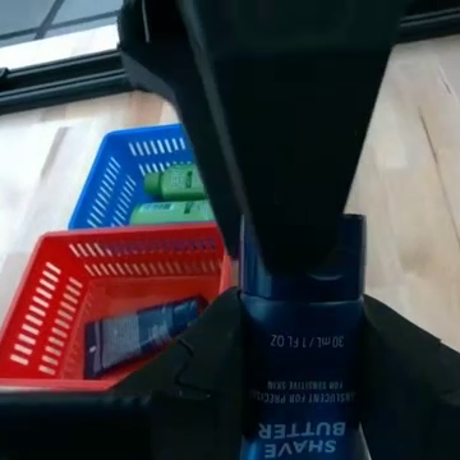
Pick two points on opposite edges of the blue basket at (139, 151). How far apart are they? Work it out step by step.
Physical size ~ 12.4 cm
Edge pixels: (68, 227), (173, 124)
Size in pixels = sqrt((173 - 68)**2 + (227 - 124)**2) = 147 px
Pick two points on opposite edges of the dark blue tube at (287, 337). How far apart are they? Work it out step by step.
Physical size ~ 2.2 cm
Edge pixels: (247, 337), (358, 337)
Size in pixels = 358 - 247 = 111 px
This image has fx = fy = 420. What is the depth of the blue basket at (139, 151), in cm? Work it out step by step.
Distance = focal length * physical size / size in pixels = 420 * 12.4 / 147 = 35.4 cm
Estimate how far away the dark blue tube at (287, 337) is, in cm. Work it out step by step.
Distance = focal length * physical size / size in pixels = 420 * 2.2 / 111 = 8.3 cm
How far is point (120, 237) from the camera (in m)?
0.304
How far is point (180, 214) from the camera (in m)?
0.338
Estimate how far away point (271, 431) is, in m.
0.083
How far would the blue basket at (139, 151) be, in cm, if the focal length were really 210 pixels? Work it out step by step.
Distance = focal length * physical size / size in pixels = 210 * 12.4 / 147 = 17.7 cm
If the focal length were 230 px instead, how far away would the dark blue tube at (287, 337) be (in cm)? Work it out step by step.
Distance = focal length * physical size / size in pixels = 230 * 2.2 / 111 = 4.6 cm
